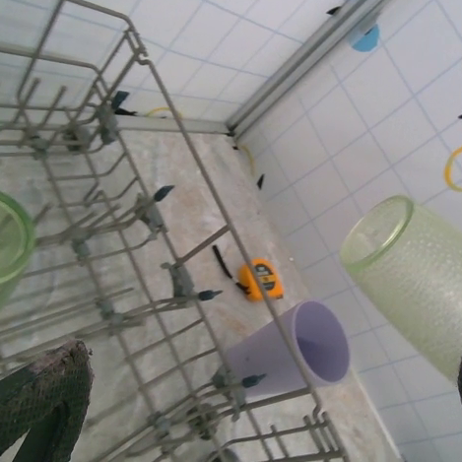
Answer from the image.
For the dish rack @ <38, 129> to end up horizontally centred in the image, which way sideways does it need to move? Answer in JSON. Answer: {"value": "right"}
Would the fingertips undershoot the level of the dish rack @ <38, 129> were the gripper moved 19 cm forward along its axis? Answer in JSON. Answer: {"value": true}
